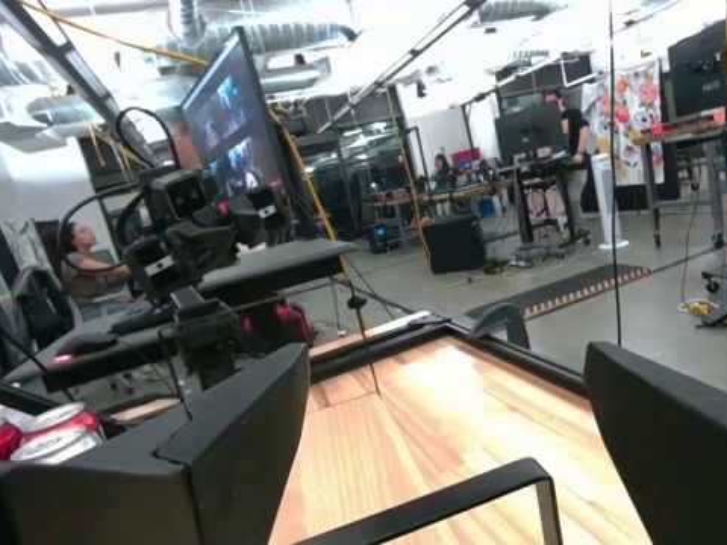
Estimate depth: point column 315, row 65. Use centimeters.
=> 523.5 cm
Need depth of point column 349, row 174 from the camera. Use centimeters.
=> 551.5 cm
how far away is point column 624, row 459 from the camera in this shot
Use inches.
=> 3.4 in
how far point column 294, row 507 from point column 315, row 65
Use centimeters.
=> 541.5 cm
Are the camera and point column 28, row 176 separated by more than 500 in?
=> no
